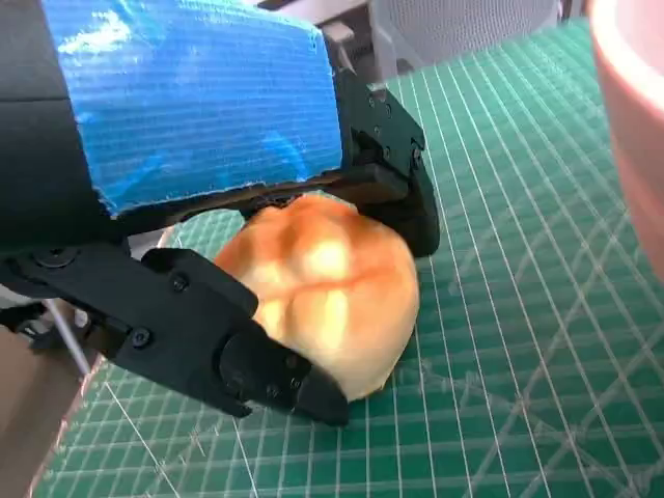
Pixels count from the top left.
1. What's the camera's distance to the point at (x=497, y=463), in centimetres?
about 11.5 centimetres
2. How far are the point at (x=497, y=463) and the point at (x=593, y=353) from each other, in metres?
about 0.048 metres
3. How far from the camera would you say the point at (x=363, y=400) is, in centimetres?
about 14.2 centimetres
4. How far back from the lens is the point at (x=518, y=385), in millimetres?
about 129 millimetres
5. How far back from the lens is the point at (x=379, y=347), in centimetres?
about 11.8 centimetres
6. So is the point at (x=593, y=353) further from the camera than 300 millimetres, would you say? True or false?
false
